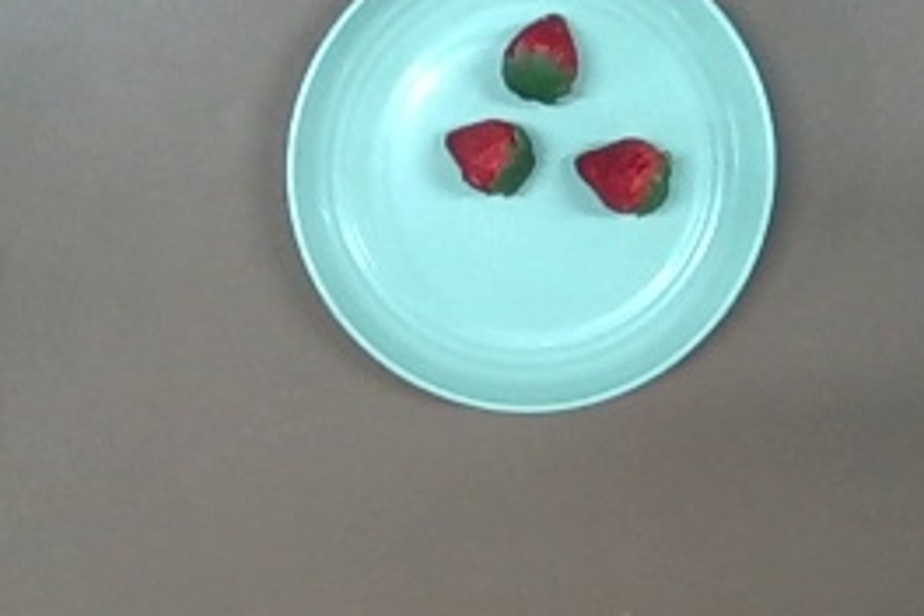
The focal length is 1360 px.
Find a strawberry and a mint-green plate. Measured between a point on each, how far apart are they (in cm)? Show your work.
Strawberry: pixel (628, 169), depth ≈ 54.5 cm
Mint-green plate: pixel (533, 299), depth ≈ 58.3 cm
Difference in the image plane ≈ 6.1 cm
Depth difference = 58.3 - 54.5 = 3.8 cm
Distance = sqrt(difference in the image plane^2 + depth difference^2) = sqrt(6.1^2 + 3.8^2) = 7.2 cm
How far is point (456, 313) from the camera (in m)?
0.586
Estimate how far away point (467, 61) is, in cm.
56.4
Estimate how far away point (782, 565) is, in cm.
61.3
